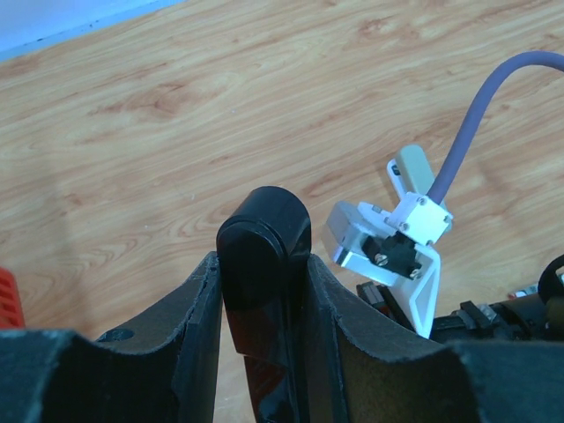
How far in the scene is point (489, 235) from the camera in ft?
1.46

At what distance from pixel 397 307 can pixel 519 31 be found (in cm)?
52.9

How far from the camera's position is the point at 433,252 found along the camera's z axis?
0.18 m

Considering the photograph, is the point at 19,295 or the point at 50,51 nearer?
the point at 19,295

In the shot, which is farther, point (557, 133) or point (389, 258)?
point (557, 133)

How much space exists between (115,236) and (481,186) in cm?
44.0

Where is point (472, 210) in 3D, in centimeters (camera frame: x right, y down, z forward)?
(22.4, -0.1, 45.6)

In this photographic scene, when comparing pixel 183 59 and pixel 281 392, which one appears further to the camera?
pixel 183 59

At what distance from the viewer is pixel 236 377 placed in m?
0.39

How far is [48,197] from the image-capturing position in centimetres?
44.9

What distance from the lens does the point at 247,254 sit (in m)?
0.12

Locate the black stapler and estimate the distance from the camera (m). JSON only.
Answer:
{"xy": [264, 227], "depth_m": 0.118}

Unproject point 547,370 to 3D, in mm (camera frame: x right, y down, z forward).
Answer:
(23, 14, 34)

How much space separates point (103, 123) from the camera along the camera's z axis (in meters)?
0.48

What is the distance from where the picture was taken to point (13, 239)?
43.2 cm

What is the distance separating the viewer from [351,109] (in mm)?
496

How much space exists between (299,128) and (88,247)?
0.955ft
